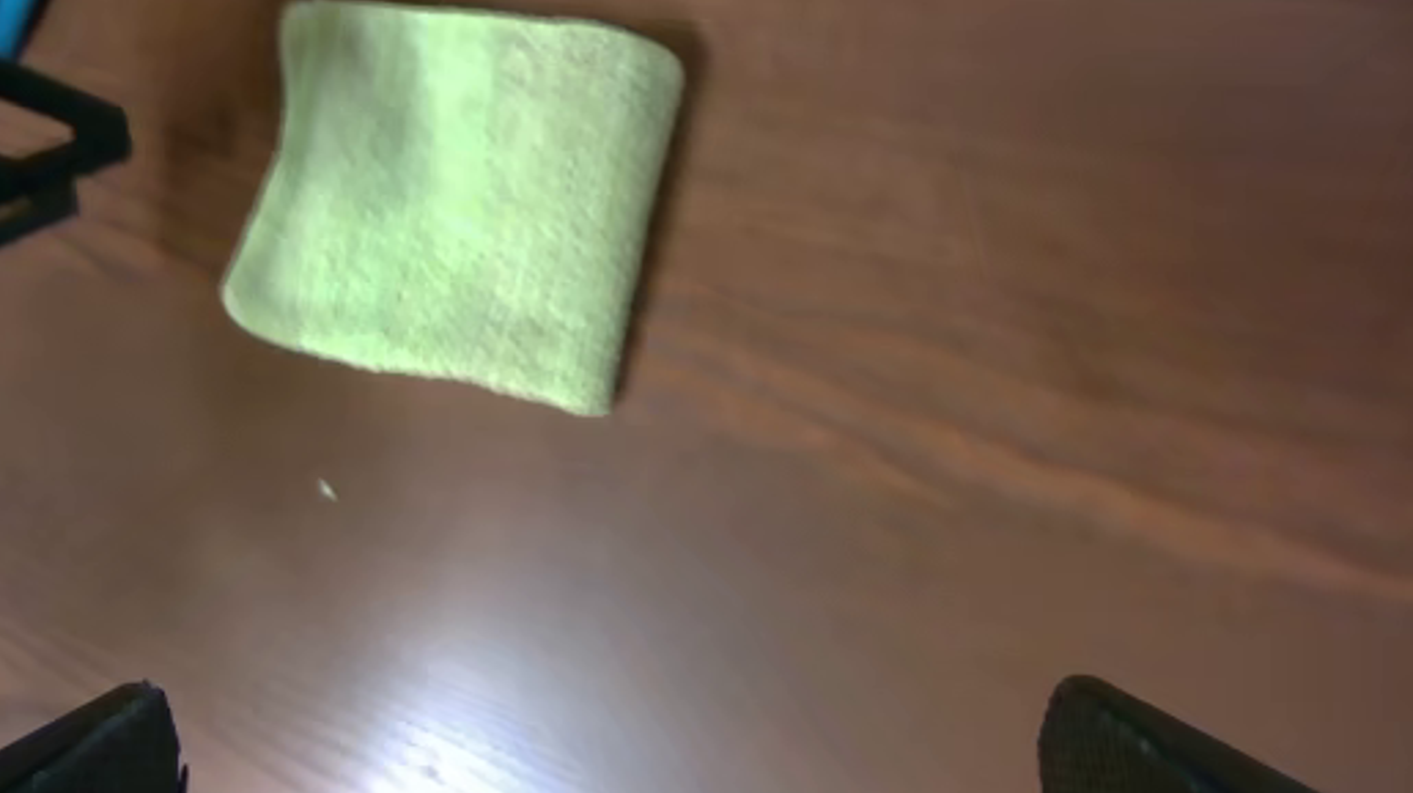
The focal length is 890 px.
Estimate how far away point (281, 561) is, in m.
0.363
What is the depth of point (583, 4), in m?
0.355
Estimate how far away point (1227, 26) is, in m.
0.295
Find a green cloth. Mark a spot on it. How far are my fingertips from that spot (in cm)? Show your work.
Where the fingertips would meet: pixel (594, 748), depth ≈ 9.5 cm
Green cloth: pixel (434, 262), depth ≈ 32.8 cm
Forward = object depth − fingertip depth = 32.8 − 9.5 = 23.3 cm
Right of the fingertips ≈ -5.9 cm
Down from the fingertips ≈ -9.4 cm
Total distance = √(forward² + right² + down²) = √(23.3² + (-5.9)² + (-9.4)²) = 25.8 cm
